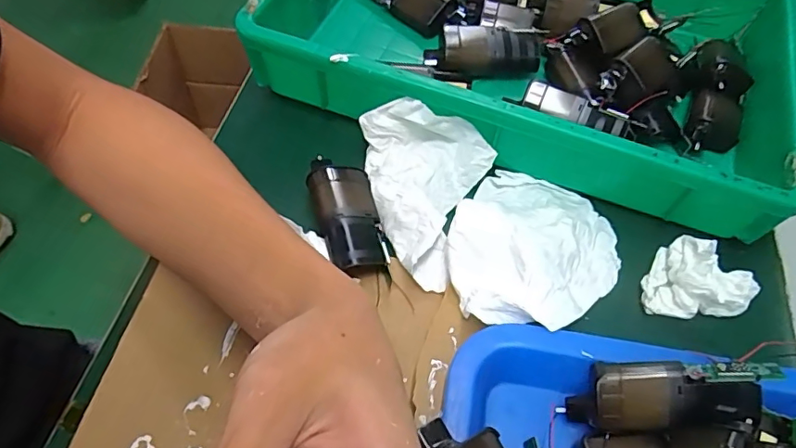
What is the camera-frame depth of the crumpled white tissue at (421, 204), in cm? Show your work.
Opposite edges: (425, 104), (425, 291)
Real span across the line of sight ≈ 11.5 cm
Apparent span = 291 − 104 = 187 px
Focal length ≈ 520 px
Distance = focal length × real span ÷ apparent span = 520 × 11.5 ÷ 187 = 32.0 cm
